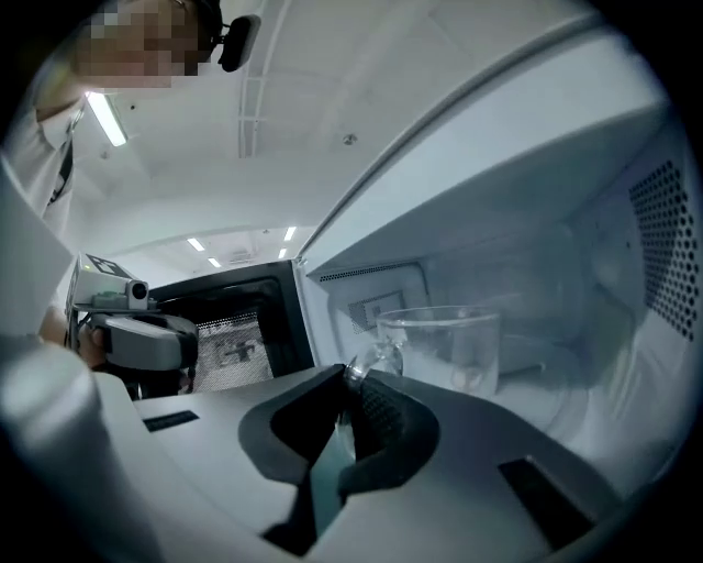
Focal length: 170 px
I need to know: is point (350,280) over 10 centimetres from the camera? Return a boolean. True
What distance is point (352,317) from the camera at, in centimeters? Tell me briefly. It's roughly 26.5 centimetres from the lens.
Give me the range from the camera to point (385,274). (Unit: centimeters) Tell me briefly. Roughly 30.1 centimetres from the viewpoint.
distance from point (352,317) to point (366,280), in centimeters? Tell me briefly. Around 6.5 centimetres, point to point.
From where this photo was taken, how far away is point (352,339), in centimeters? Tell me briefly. I'd estimate 26.2 centimetres.
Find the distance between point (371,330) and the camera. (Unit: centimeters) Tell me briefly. That's 28.5 centimetres.
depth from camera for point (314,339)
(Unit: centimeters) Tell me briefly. Roughly 23.1 centimetres from the viewpoint.
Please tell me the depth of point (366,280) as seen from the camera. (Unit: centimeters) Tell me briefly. Looks like 27.9 centimetres.
